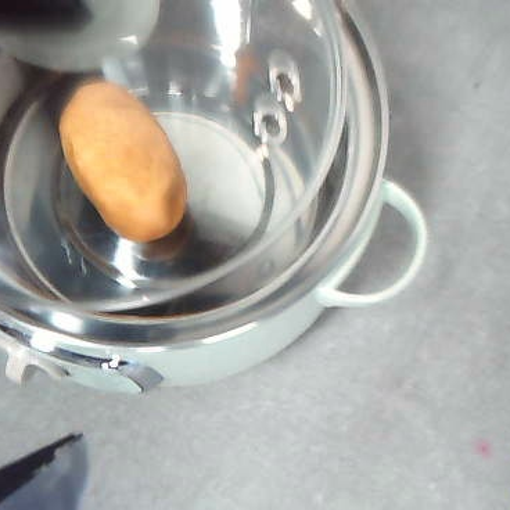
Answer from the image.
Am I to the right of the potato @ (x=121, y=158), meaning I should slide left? Yes.
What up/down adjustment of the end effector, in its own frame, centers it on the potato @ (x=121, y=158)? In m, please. The gripper's vertical error to the potato @ (x=121, y=158), expressed in its own frame, is 0.038 meters up.
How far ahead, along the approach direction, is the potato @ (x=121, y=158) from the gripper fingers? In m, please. Depth-wise, along the approach, the potato @ (x=121, y=158) lies in front of the fingers by 0.219 meters.
